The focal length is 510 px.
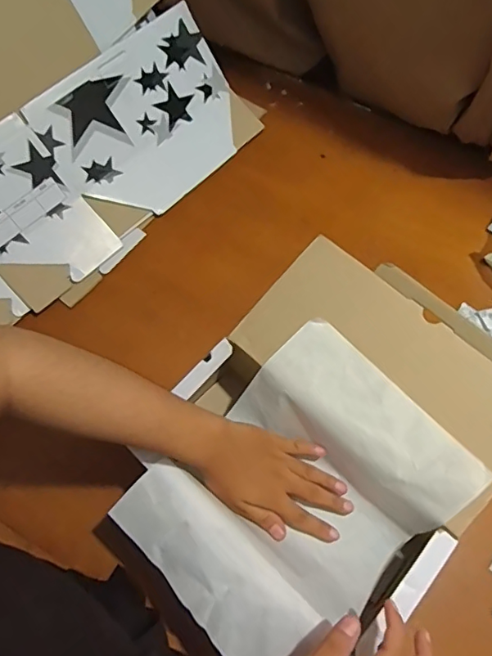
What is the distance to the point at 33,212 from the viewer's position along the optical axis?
629 mm

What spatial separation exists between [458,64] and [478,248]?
0.751 feet

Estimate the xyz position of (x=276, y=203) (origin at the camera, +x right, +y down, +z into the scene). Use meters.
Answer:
(0.041, -0.170, 0.697)

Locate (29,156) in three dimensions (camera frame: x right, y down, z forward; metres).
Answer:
(-0.263, -0.208, 0.615)

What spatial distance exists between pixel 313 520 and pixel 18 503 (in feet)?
1.014

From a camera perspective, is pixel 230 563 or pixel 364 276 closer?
pixel 230 563

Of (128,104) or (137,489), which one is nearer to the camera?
(137,489)

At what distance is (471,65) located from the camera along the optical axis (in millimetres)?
615

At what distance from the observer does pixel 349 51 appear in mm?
730

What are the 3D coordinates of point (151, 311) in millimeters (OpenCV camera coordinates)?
(-120, -21, 647)

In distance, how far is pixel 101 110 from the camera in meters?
0.653

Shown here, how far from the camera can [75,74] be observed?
628 mm

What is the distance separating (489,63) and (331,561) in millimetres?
574

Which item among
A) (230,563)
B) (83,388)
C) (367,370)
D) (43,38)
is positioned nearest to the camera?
(83,388)

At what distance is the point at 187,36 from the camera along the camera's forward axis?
27.59 inches

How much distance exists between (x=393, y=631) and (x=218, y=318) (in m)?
0.385

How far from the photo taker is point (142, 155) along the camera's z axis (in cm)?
69.3

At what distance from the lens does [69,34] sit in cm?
67.5

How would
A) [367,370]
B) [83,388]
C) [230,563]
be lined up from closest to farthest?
[83,388], [230,563], [367,370]

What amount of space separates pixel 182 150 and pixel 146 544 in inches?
20.19

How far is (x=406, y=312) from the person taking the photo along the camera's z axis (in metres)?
0.503

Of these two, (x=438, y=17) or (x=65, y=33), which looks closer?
(x=438, y=17)

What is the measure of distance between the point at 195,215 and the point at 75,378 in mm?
375
